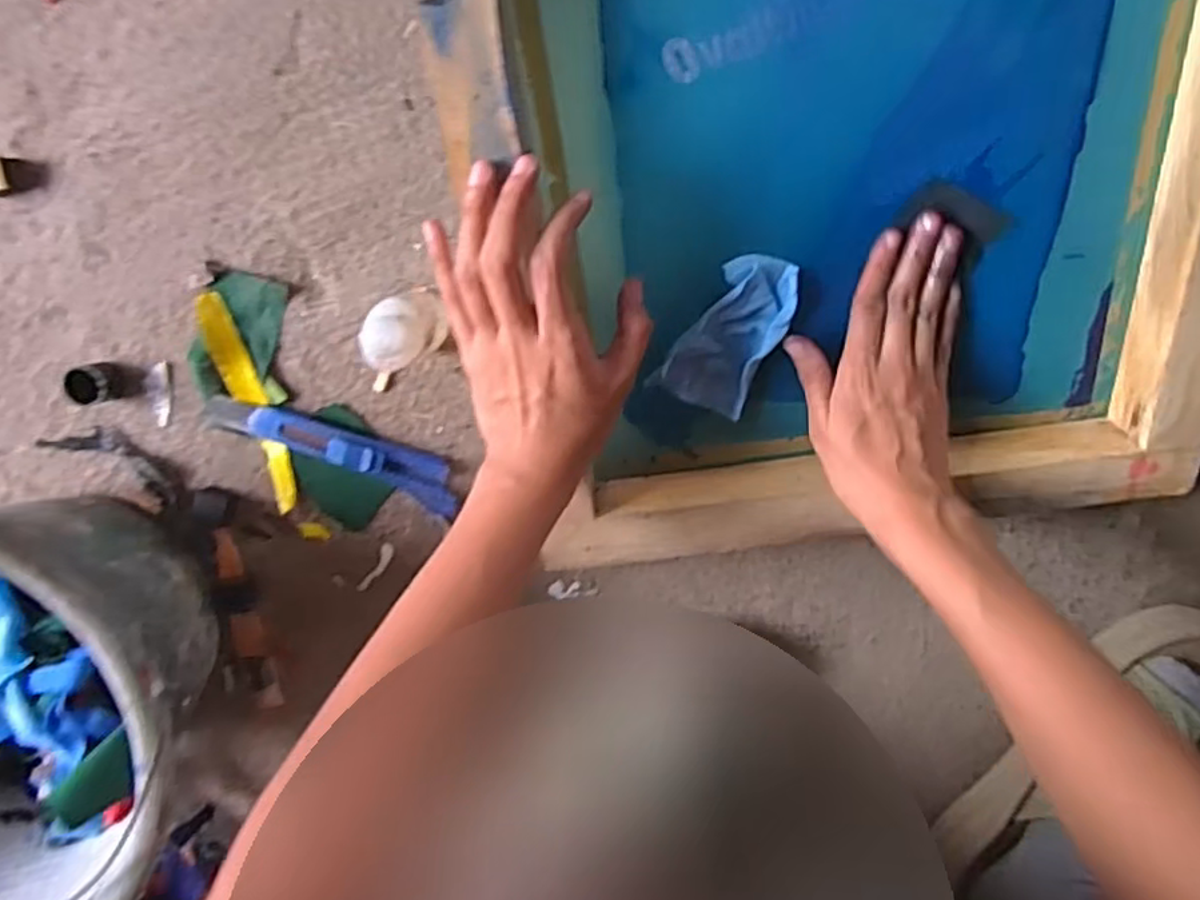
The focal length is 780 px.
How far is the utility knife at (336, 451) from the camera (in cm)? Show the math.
Edges: (211, 398), (461, 501)
Real span across the line of sight ≈ 16.5 cm
Apparent span = √((461 - 211)² + (501 - 398)²) = 270 px
Depth = focal length × real span / apparent span = 780 × 16.5 / 270 = 47.7 cm
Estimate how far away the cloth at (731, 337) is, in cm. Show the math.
Edges: (775, 257), (691, 404)
Real span across the line of sight ≈ 9.2 cm
Apparent span = √((775 - 691)² + (404 - 257)²) = 169 px
Depth = focal length × real span / apparent span = 780 × 9.2 / 169 = 42.5 cm
